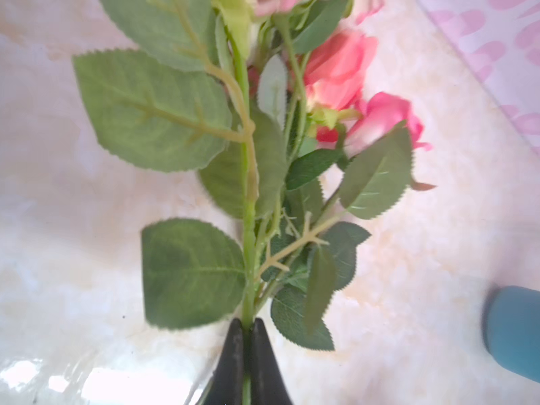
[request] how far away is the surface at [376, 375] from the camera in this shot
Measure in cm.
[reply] 23.2 cm
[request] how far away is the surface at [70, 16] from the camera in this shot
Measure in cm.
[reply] 11.7 cm
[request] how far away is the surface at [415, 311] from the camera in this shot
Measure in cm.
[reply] 26.1 cm
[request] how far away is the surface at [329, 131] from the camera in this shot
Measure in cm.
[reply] 16.6 cm
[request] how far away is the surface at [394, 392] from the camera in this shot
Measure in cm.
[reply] 24.4 cm
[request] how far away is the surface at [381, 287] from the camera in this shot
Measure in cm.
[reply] 23.7 cm
